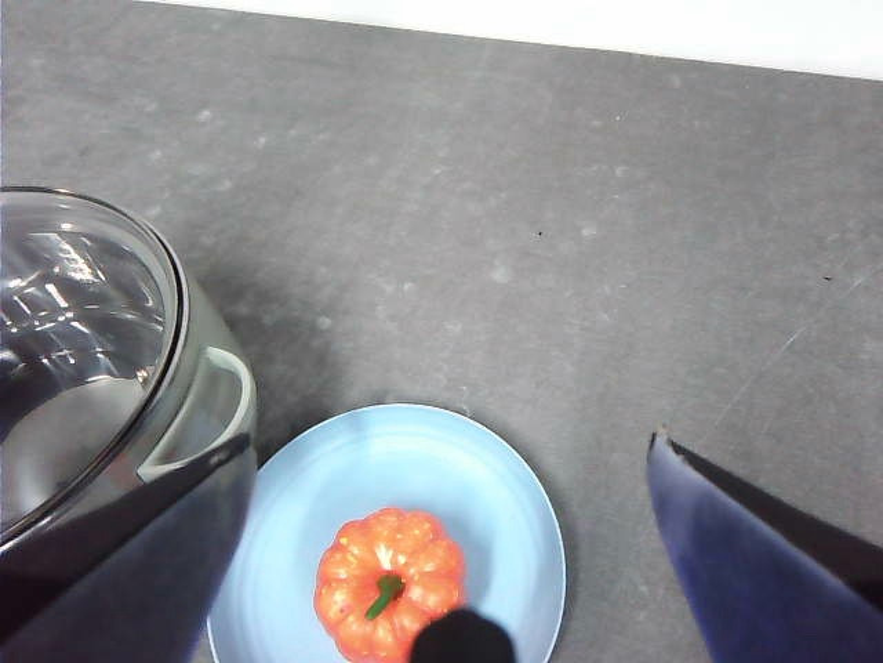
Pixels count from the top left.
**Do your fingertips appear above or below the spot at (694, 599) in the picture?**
above

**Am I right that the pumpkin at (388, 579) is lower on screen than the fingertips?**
yes

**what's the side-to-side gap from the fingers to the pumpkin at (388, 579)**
left: 0.032 m

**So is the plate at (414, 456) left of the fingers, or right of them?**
left

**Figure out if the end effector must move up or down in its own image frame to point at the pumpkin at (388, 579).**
down

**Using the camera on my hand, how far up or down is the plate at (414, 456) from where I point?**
down: 0.151 m

